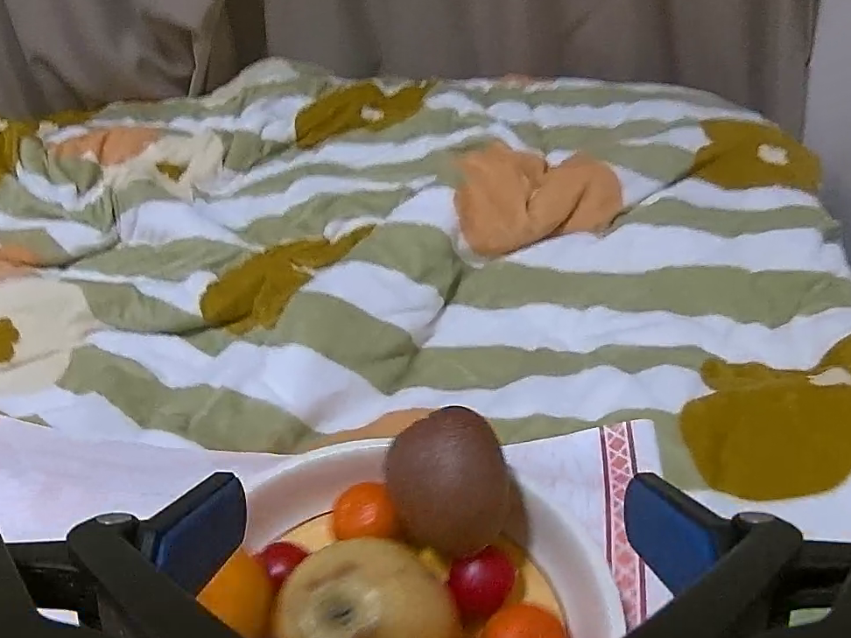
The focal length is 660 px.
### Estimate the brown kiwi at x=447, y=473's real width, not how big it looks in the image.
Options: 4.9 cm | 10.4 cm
4.9 cm

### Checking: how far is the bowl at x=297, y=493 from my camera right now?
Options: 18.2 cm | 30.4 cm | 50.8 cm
30.4 cm

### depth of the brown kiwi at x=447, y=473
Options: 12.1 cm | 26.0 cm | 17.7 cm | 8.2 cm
26.0 cm

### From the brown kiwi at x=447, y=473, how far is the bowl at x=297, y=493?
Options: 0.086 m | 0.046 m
0.086 m

